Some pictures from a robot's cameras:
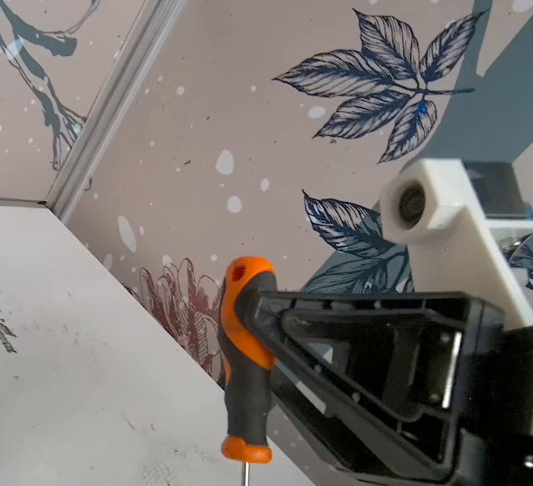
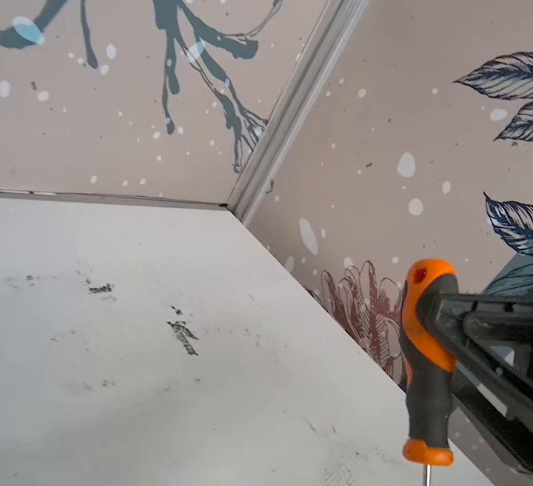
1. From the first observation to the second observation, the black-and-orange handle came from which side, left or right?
left
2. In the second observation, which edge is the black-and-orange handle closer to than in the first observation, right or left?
right
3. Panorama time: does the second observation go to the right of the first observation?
no
